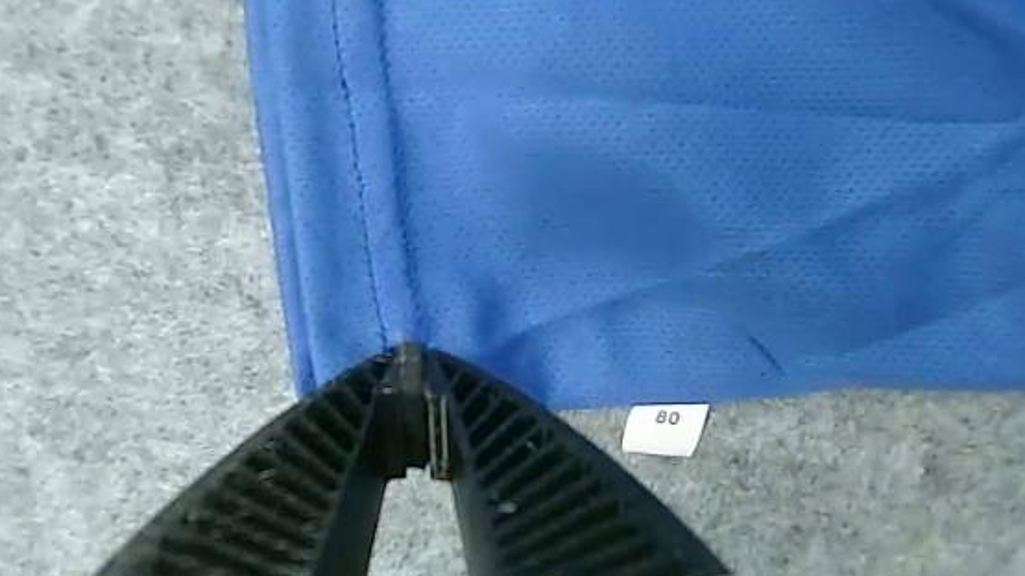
Input: To grasp the small white tag, what opening width is needed, in cm?
Output: 1.5 cm
Input: Could you work out the distance between the small white tag at (667, 431) and the cloth at (662, 95), in cm?
Output: 6.4 cm
Input: Of the small white tag and the cloth, which has the smaller depth?
Output: the cloth
